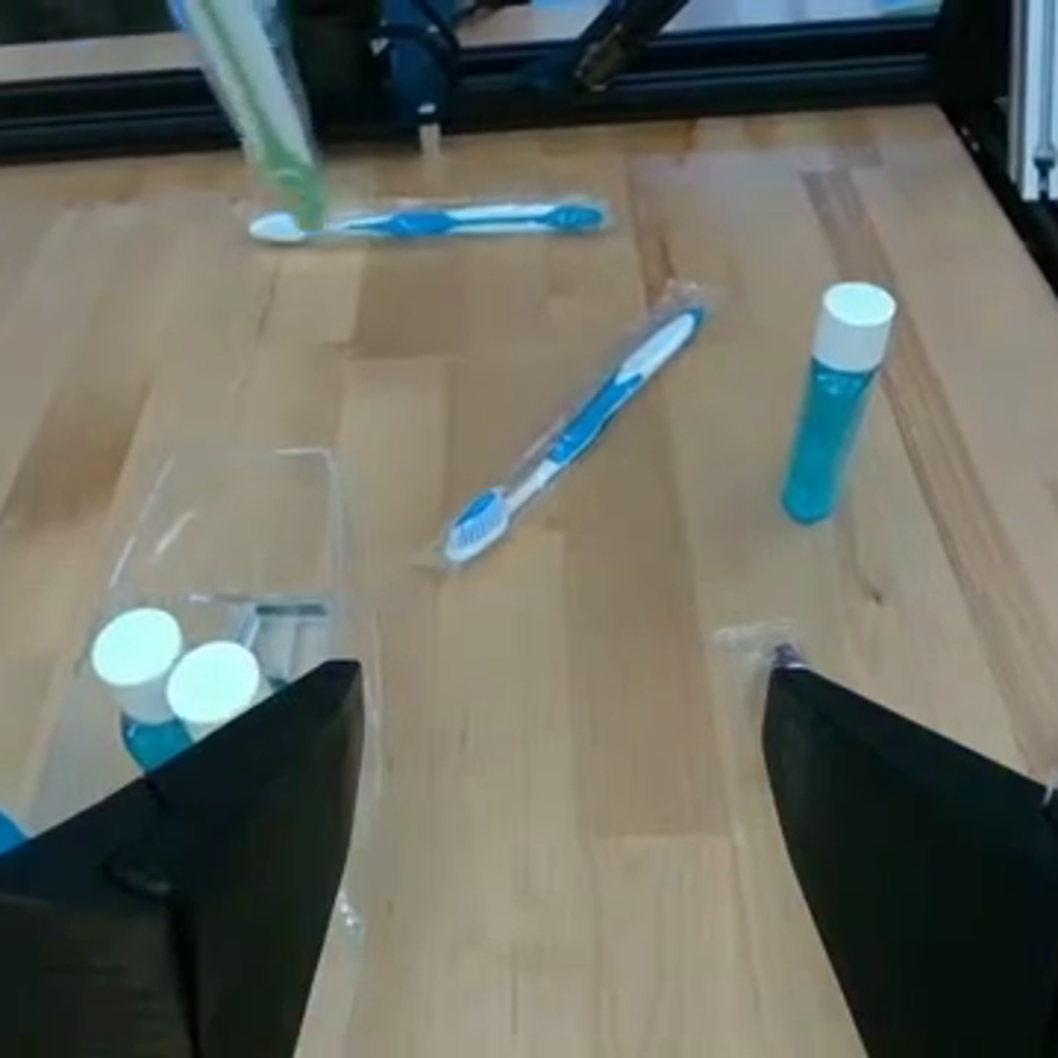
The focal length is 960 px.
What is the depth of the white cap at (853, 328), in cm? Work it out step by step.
Physical size ≈ 2.7 cm
Endpoints: (846, 368), (862, 284)
Apparent size = sqrt((862 - 846)^2 + (368 - 284)^2) = 86 px
Depth = focal length * physical size / apparent size = 960 * 2.7 / 86 = 30.1 cm
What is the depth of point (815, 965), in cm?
26.4
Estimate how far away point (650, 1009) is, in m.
0.26
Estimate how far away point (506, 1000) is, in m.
0.27
